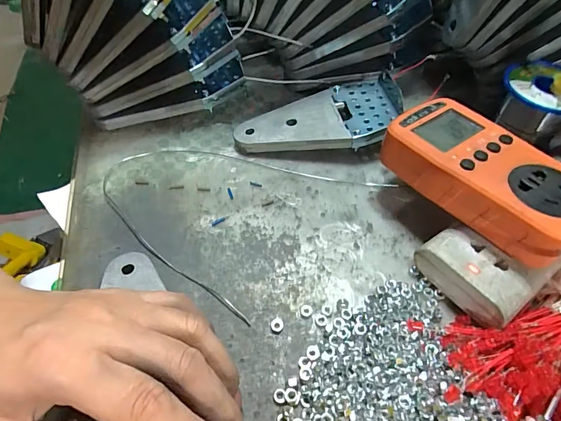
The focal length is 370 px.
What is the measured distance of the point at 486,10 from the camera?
280 mm

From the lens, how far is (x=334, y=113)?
32.3 centimetres

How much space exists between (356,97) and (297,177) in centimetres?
9.2

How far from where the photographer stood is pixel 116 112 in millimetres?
320

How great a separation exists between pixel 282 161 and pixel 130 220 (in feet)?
0.42

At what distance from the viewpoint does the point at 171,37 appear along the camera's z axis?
0.28m

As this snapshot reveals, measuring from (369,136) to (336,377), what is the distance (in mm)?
185

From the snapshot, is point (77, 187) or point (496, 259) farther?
point (77, 187)

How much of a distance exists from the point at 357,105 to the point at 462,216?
13.6cm

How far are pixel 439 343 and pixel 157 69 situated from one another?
283mm

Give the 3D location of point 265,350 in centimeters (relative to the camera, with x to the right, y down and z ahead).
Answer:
(-0.9, 8.2, 21.9)

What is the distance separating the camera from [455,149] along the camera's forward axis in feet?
0.78

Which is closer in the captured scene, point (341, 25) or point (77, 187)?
point (77, 187)

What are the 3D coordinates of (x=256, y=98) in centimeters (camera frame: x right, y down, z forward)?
(-2.4, -11.0, 36.6)

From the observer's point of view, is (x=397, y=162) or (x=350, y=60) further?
(x=350, y=60)

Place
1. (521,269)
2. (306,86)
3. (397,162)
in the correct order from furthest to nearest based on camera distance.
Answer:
(306,86), (397,162), (521,269)

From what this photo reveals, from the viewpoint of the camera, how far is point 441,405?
195mm

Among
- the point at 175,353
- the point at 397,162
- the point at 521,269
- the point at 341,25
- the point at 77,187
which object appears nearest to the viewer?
the point at 175,353

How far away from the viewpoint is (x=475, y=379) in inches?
7.86

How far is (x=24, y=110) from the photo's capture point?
1.57 m

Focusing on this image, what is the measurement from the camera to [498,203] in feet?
0.69

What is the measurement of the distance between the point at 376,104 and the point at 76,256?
26.1 centimetres

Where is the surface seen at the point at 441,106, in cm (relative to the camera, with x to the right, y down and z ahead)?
(11.5, -7.5, 26.9)
